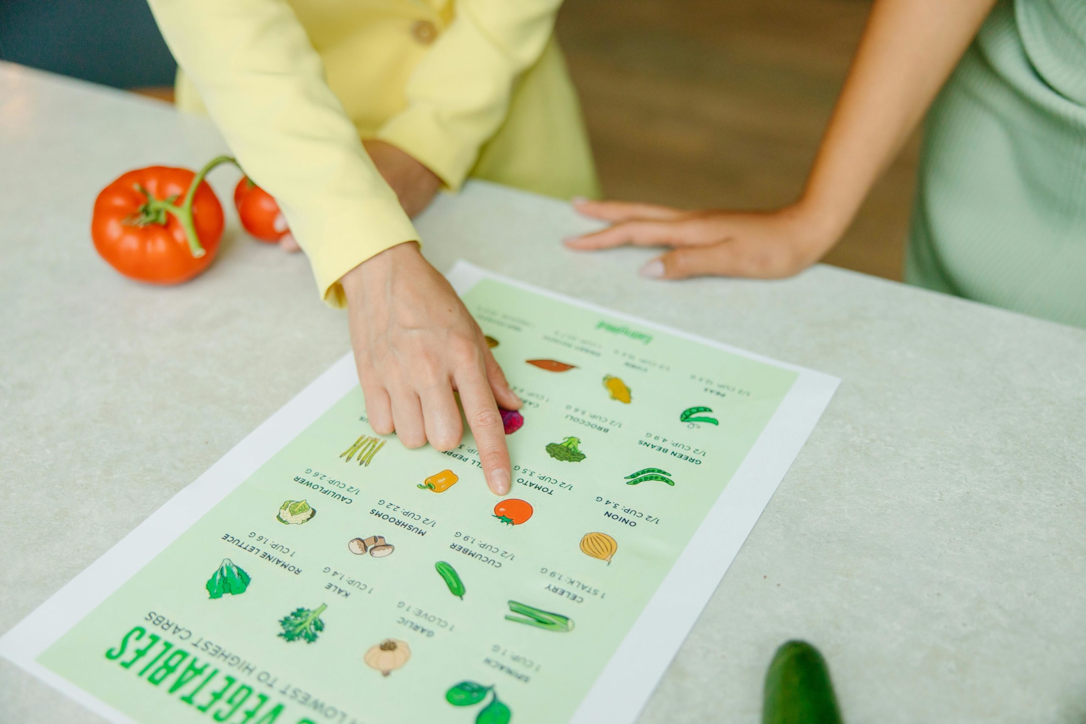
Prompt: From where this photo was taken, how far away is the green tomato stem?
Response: Somewhere near 716 millimeters.

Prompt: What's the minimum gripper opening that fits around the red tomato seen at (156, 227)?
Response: Around 82 millimeters, I'd say.

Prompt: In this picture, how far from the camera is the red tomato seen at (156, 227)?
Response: The camera is 713 millimeters from the red tomato seen at (156, 227).

